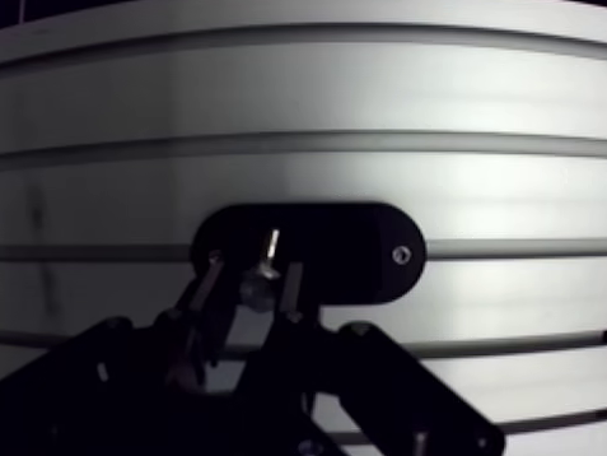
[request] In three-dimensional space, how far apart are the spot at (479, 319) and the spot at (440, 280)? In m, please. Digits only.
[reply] 0.028
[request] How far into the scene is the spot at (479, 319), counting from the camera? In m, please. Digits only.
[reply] 0.221
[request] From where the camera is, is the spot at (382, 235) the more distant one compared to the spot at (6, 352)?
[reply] no
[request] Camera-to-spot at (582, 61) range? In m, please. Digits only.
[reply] 0.198
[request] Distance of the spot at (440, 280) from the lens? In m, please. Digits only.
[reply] 0.220
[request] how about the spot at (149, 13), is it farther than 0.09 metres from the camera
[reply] yes
